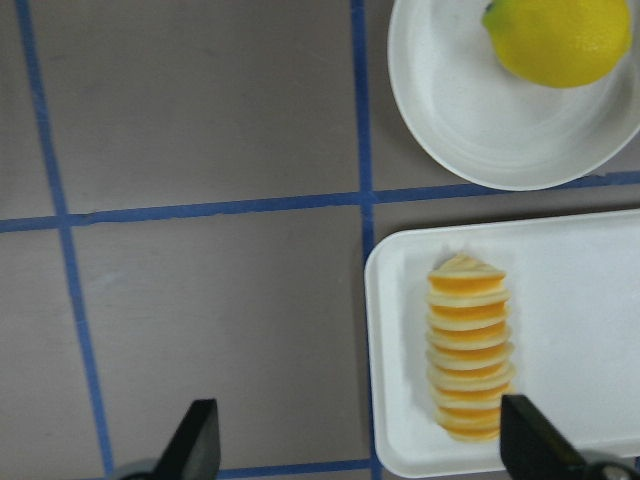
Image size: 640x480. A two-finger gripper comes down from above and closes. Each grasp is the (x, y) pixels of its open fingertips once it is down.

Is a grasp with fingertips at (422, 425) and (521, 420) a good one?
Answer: No

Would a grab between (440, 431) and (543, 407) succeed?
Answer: No

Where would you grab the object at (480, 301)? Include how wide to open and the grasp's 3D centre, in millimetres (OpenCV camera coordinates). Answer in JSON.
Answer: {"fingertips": [[411, 347], [522, 335]], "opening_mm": 89, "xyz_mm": [115, 81, 372]}

